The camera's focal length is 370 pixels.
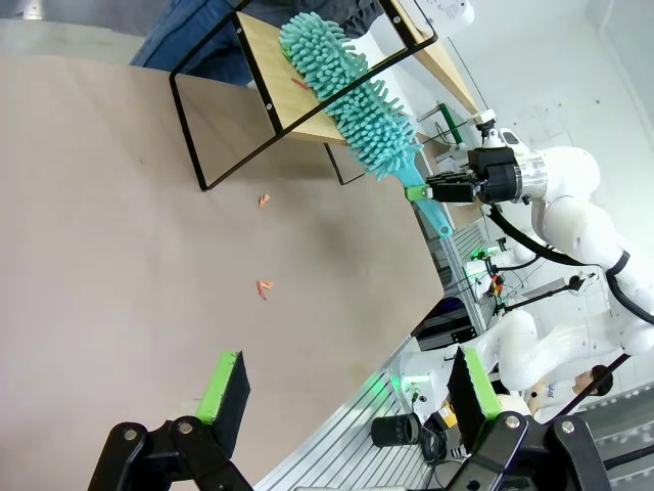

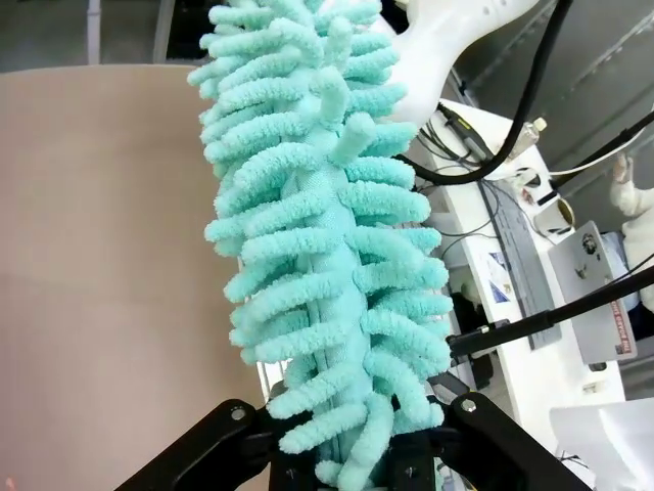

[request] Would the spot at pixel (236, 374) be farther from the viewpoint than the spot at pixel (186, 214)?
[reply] no
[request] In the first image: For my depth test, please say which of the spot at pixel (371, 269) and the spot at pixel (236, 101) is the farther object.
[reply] the spot at pixel (371, 269)
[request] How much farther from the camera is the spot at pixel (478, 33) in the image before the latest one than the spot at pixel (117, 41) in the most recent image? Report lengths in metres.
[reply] 1.715 metres
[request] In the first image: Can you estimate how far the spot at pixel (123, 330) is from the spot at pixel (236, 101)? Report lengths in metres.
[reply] about 0.479 metres
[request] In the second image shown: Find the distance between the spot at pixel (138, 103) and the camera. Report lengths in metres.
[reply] about 0.614 metres
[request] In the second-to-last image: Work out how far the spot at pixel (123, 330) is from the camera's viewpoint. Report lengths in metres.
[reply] about 0.346 metres
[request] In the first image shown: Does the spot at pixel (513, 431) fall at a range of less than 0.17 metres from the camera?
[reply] yes
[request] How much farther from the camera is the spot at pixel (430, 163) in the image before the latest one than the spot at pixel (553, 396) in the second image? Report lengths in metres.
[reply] 1.423 metres
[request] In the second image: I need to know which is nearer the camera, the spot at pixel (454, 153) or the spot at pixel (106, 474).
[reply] the spot at pixel (106, 474)
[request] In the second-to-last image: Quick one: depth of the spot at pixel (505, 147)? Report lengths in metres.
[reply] about 0.508 metres
